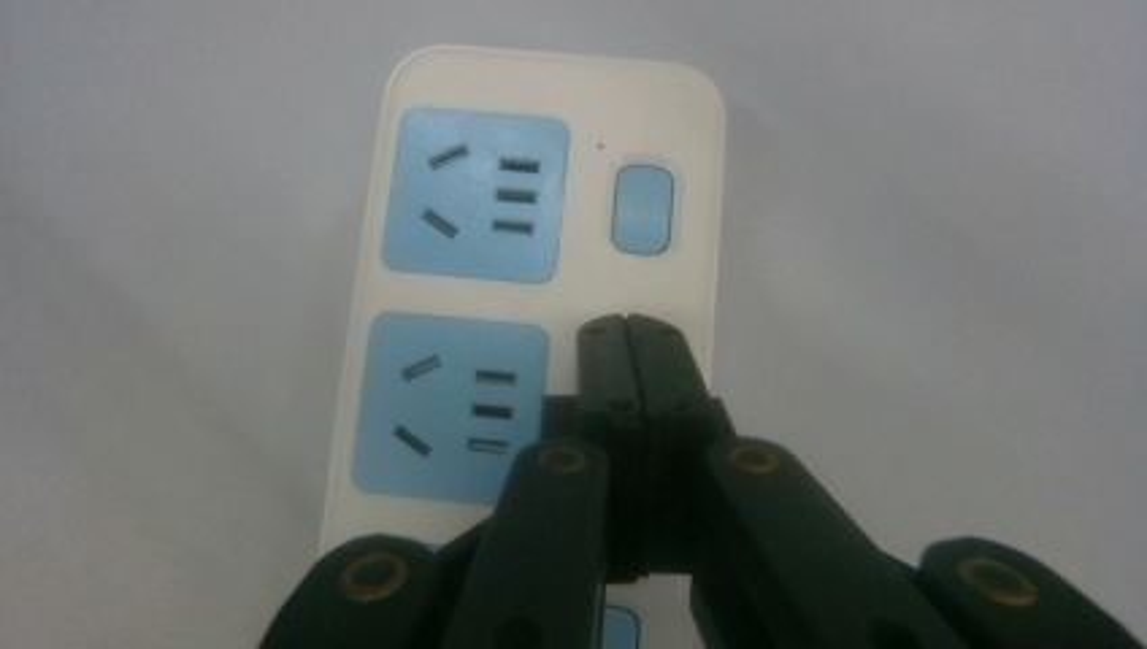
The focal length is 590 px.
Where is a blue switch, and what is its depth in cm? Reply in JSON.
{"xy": [642, 198], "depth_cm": 11.6}
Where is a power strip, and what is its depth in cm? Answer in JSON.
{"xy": [542, 209], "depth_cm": 11.6}
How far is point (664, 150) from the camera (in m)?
0.118
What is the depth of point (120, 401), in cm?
14.1
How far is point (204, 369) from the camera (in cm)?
14.2
